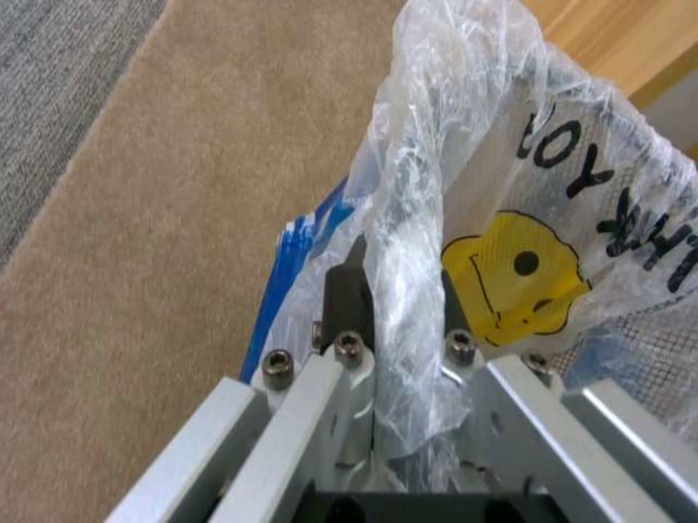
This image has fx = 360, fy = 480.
The surface at (235,296) — depth (inches)? Just the number.
=> 18.4
Distance of the surface at (672,188) from the lens (inches)? Just the number.
=> 6.3
Of the surface at (515,248) and the surface at (128,298), which is a longer way from the camera?
=> surface at (128,298)
